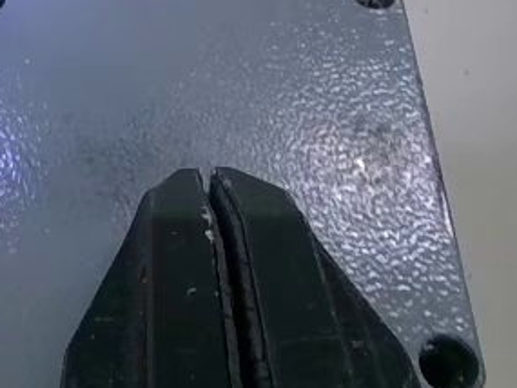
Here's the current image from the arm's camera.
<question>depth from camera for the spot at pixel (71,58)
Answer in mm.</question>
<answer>108 mm.</answer>
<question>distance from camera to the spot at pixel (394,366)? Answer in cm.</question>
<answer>7 cm.</answer>
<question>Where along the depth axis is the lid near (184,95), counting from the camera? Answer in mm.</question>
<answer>107 mm.</answer>
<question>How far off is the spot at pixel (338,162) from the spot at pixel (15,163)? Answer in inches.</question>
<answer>2 in.</answer>
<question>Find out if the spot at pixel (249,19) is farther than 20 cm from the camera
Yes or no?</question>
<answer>No.</answer>
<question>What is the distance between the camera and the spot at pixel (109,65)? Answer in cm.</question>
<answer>11 cm.</answer>
